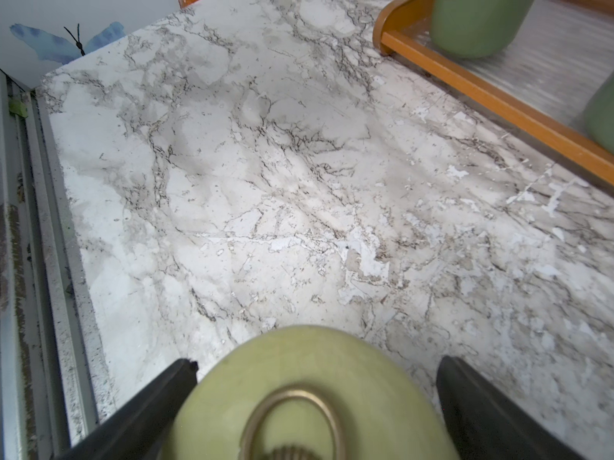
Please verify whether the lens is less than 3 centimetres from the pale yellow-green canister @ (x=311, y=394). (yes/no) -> no
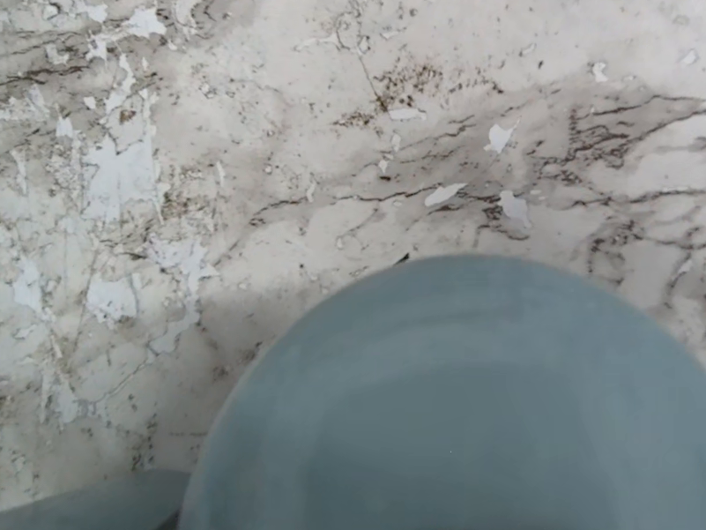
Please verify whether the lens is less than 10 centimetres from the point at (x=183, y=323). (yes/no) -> no
